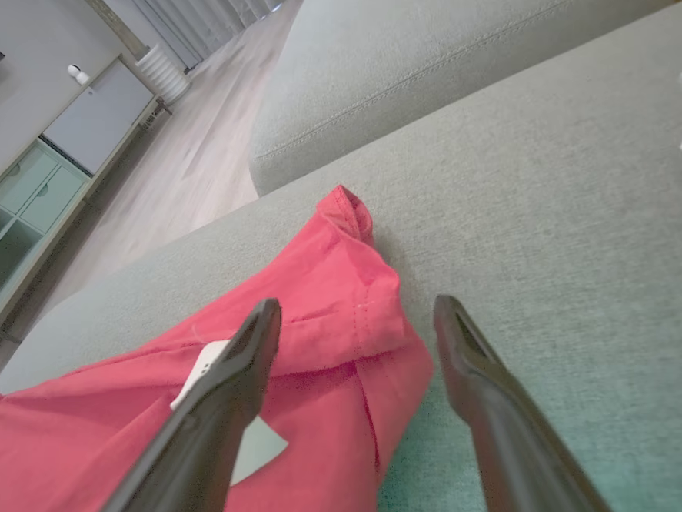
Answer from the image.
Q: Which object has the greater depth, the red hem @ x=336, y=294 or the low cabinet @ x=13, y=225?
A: low cabinet
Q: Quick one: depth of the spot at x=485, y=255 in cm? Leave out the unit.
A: 18.0
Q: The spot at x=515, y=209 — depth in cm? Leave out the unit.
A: 18.7
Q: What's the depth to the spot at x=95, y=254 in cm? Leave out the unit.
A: 191.3
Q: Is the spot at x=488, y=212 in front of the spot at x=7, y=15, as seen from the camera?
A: Yes
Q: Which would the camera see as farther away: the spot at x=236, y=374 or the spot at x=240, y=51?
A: spot at x=240, y=51
